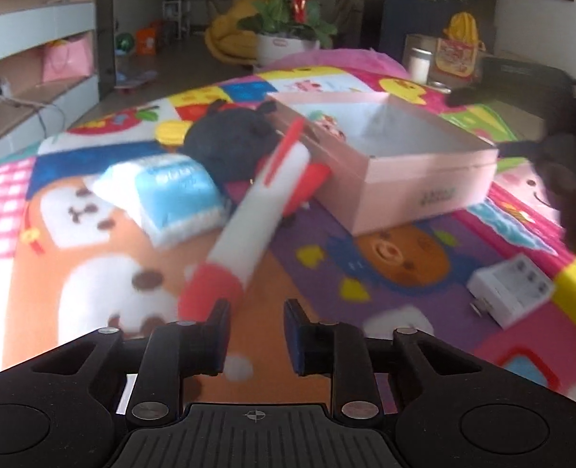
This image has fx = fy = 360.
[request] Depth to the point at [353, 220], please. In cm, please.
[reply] 29.3 cm
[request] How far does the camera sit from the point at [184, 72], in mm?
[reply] 2859 mm
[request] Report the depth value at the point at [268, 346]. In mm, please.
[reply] 199 mm
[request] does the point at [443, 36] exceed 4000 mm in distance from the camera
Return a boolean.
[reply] false
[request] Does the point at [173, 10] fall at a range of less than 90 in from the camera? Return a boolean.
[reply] false
